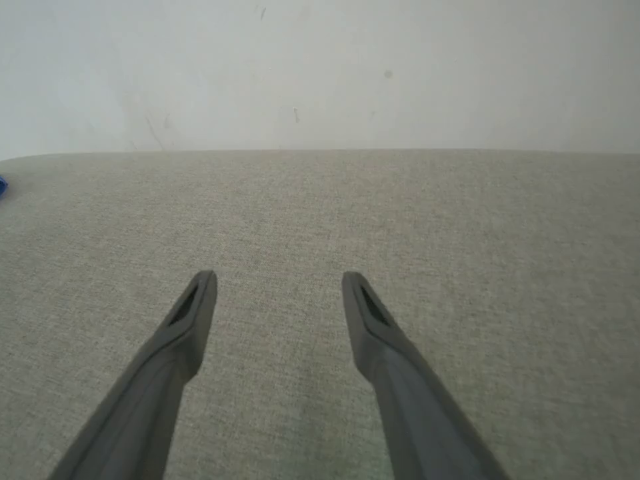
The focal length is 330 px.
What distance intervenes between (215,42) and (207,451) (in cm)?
47.8

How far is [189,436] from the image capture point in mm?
118

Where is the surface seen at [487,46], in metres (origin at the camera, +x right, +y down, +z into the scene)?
(0.184, -0.214, 0.379)

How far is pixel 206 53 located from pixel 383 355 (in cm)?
49.4

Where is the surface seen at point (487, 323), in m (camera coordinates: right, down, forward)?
(0.072, 0.036, 0.153)

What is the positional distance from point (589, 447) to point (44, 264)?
0.288m

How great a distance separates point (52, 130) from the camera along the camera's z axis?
0.592m

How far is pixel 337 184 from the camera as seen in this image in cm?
26.8

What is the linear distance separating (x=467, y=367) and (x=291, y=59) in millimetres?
419

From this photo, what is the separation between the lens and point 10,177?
13.75 inches

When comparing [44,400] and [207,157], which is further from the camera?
[207,157]

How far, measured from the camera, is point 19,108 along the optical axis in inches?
22.55

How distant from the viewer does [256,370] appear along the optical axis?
13.6cm

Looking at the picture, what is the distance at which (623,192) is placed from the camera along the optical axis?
0.795 ft

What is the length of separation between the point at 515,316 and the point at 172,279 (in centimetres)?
17.2

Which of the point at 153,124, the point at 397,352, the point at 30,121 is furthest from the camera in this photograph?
the point at 30,121

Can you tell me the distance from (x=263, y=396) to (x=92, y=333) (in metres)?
0.097

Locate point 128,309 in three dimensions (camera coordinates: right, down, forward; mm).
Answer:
(-102, 37, 164)

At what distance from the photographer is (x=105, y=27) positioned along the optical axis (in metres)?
0.443

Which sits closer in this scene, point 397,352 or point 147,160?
point 397,352

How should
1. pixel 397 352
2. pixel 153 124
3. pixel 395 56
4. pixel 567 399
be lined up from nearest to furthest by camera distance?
pixel 397 352 < pixel 567 399 < pixel 395 56 < pixel 153 124

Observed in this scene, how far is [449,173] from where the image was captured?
275 mm

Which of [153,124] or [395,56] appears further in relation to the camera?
[153,124]
